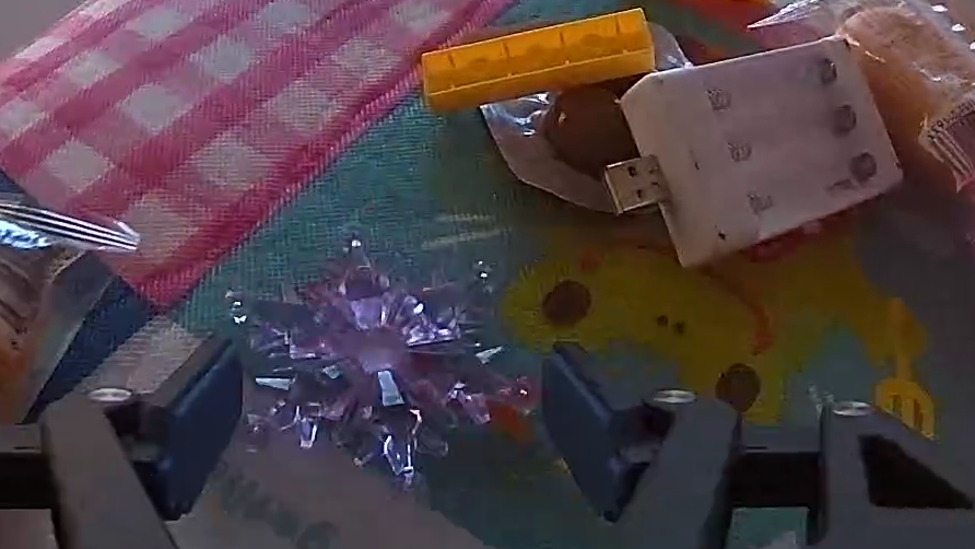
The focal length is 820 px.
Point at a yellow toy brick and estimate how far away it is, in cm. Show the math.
Pixel: (594, 50)
Opposite edges: (422, 83), (650, 39)
Apparent size = √((650 − 422)² + (83 − 39)²) = 232 px
True size ≈ 6.5 cm
Depth = focal length × true size / apparent size = 820 × 6.5 / 232 = 23.0 cm
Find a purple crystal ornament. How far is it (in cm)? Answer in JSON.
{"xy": [368, 361], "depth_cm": 17.8}
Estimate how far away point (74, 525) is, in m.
0.067
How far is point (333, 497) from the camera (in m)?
0.156
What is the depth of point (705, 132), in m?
0.200
